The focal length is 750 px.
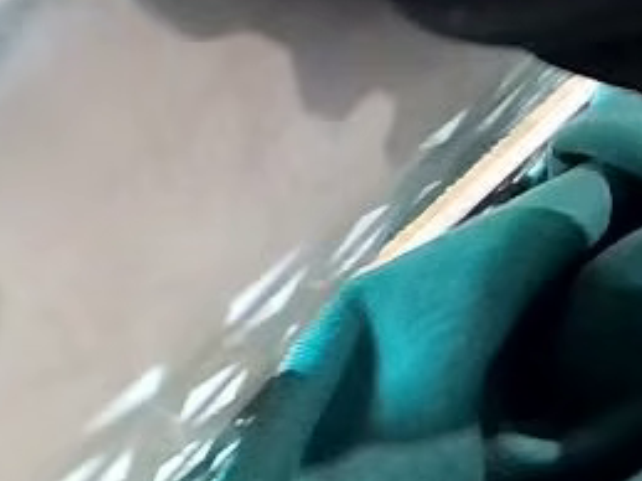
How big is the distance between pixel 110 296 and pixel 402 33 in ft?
0.123

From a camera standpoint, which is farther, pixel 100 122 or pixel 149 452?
pixel 149 452

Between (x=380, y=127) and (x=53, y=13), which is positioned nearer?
(x=53, y=13)

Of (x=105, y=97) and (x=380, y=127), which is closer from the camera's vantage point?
(x=105, y=97)

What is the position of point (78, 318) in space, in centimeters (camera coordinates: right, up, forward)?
(-2.0, -0.7, 6.1)

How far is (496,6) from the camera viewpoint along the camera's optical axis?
62 millimetres

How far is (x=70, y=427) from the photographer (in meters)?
0.066

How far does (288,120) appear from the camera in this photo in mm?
71

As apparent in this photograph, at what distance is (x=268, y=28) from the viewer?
0.207ft

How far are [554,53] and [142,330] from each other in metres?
0.046

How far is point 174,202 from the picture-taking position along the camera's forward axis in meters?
0.064

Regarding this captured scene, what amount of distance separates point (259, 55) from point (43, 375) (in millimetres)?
33

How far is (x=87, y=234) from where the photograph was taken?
58mm

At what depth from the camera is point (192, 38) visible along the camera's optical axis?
2.32 inches

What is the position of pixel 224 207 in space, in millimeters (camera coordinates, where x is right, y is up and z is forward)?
(-9, 3, 70)

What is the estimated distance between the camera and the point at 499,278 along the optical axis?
114 mm

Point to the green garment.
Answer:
(576, 459)
